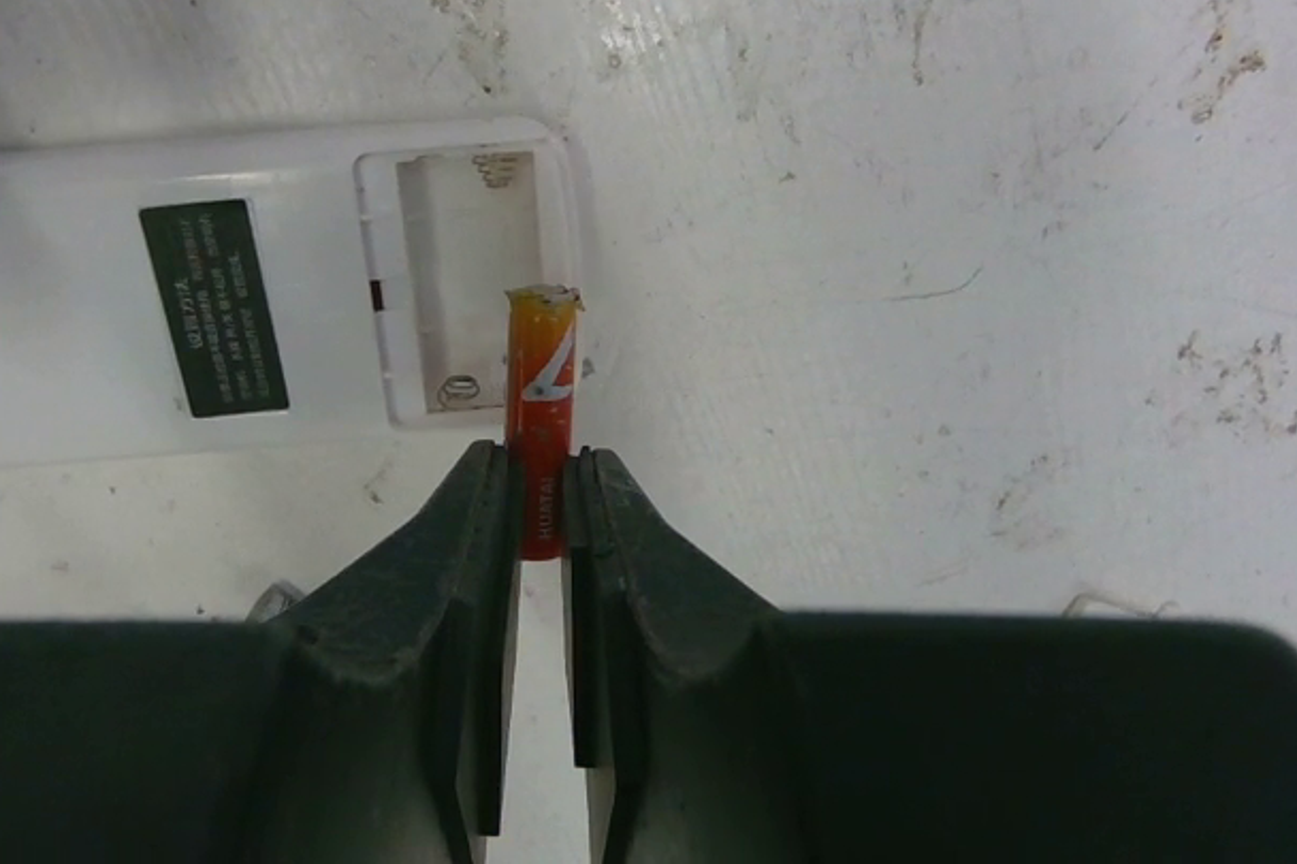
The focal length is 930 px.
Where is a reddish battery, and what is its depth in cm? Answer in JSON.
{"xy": [542, 308], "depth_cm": 13.7}
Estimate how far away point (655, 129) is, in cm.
16.3
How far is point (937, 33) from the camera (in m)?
0.160
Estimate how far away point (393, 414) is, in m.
0.163
